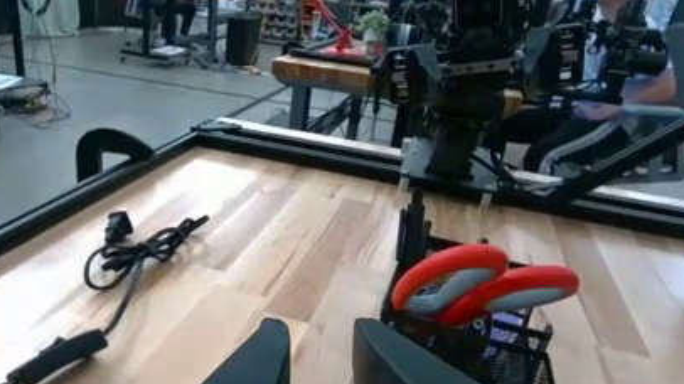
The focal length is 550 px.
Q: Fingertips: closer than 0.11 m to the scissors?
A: No.
